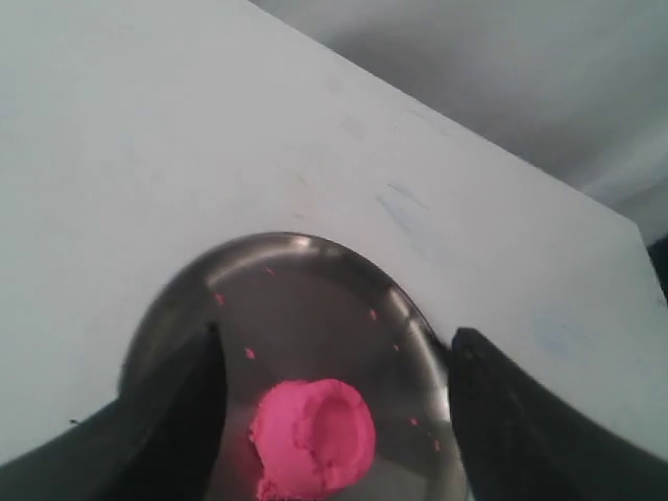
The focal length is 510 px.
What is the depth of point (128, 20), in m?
0.452
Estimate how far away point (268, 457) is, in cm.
30.4
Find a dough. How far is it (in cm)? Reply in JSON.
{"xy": [314, 436], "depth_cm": 29.9}
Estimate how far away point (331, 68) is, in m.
0.603
